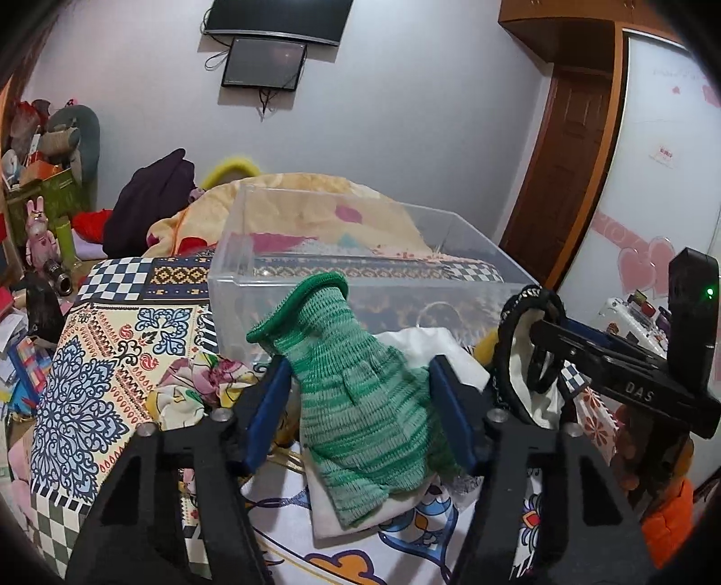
Prompt: camera to the point at (142,239) distance pls
Report lengths in millimeters. Answer in JSON.
Response: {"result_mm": 559}

Prompt: At which pixel can you see a white cloth, and how far away, in millimeters? Answer in JSON.
Response: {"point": [428, 347], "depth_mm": 149}

Prompt: At which pixel can you see a floral cloth, and how far away, in millimeters? Answer in JSON.
Response: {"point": [194, 392], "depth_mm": 129}

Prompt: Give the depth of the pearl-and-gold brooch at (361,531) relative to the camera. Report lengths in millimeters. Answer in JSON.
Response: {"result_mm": null}

Prompt: Give the pixel coordinates of the green knitted glove. Answer in JSON.
Response: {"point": [356, 401]}

